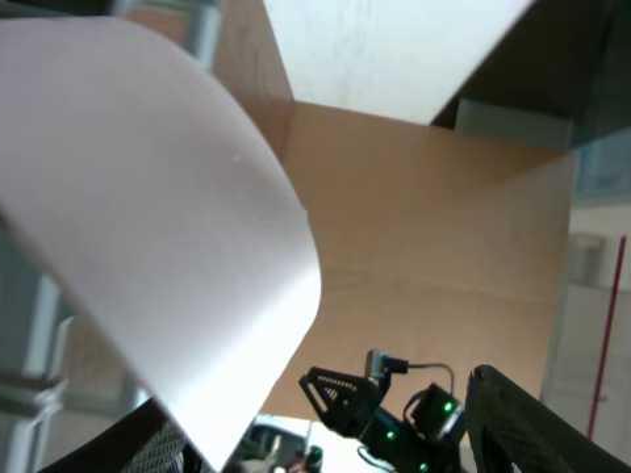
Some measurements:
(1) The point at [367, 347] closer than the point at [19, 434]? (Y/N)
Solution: N.
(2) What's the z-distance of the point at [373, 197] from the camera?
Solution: 1111 millimetres.
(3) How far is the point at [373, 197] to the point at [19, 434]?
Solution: 988 millimetres.
